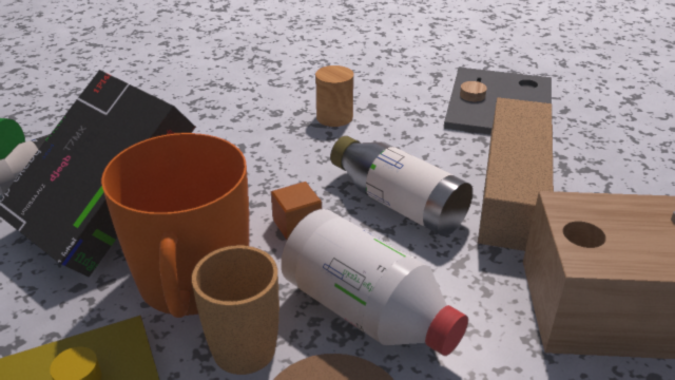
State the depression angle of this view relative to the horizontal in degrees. 36 degrees.
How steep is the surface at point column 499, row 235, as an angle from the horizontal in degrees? 90 degrees.
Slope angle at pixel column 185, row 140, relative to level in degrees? 89 degrees.
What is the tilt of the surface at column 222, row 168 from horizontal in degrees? 88 degrees.
